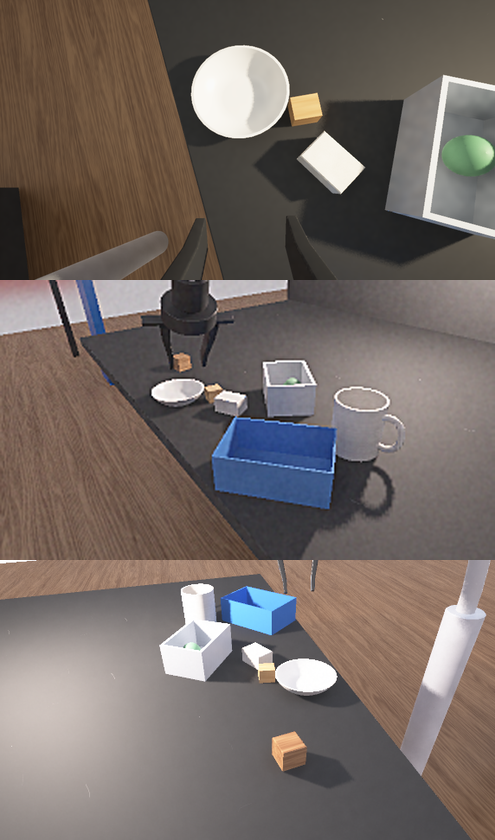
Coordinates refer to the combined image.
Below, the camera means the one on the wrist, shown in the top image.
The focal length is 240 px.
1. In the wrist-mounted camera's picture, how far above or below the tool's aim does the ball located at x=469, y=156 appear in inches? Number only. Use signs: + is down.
-0.6
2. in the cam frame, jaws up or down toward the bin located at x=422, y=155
up
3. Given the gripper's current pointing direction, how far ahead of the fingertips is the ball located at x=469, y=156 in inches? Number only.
3.6
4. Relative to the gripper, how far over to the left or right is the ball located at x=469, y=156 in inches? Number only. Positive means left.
-8.5
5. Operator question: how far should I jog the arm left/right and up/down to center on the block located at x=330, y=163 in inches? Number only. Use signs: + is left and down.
[-3.5, -0.1]
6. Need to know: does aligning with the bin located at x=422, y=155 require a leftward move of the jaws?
No
